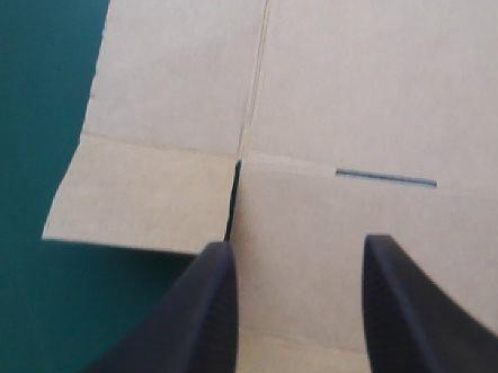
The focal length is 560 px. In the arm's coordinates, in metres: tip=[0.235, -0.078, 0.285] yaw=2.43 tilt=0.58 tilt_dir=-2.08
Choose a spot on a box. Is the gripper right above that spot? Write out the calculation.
Box: at (410, 60)
Spot straight below the gripper: (347, 259)
Offset right in the picture ≈ 0.044 m
Offset up in the picture ≈ 0.117 m
Picture right, in the arm's axes = (cos(yaw), sin(yaw)) = (cos(2.43), sin(2.43)) = (-0.757, 0.653)
Picture up, in the arm's axes = (-sin(yaw), cos(yaw)) = (-0.653, -0.757)
Move = offset right × picture right + offset up × picture up = 0.044 × (-0.757, 0.653) + 0.117 × (-0.653, -0.757) = (-0.110, -0.060) m
Target = tip + move = (0.235, -0.078) + (-0.110, -0.060) = (0.125, -0.138) m
Length of the move = √((-0.110)² + (-0.060)²) = 0.125 m
Lined up (within 0.02 m)? 0.125 ≥ 0.02, so no
